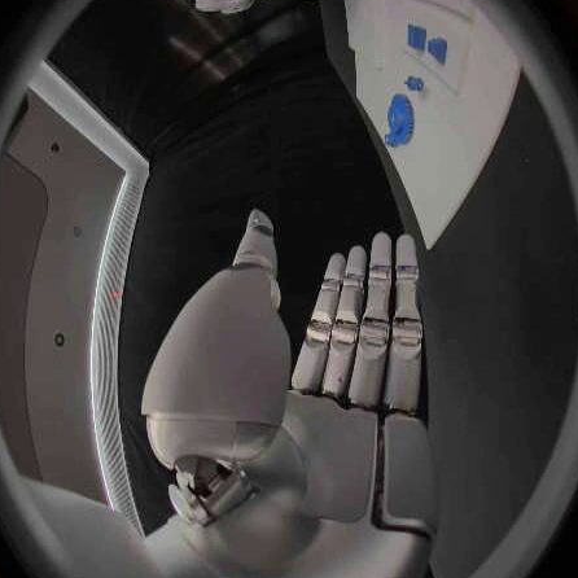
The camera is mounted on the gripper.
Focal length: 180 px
Q1. Let me know the depth of the surface at (x=135, y=242).
A1. roughly 110.1 cm

Q2. Quick one: how much further out is the surface at (x=147, y=239) than the surface at (x=344, y=125)?
A2. roughly 22.2 cm

Q3. How far away does the surface at (x=320, y=195) sit from the point where this was shot?
A3. roughly 77.6 cm

Q4. Straight-line distance, the surface at (x=376, y=128) to the surface at (x=144, y=246)?
A4. roughly 148.2 cm

Q5. Along the viewing direction, how far away is the surface at (x=144, y=246)?
A5. roughly 104.9 cm

Q6. I'd like to know how much farther the surface at (x=144, y=375) is than the surface at (x=376, y=128) from where the camera is.
A6. roughly 53.0 cm

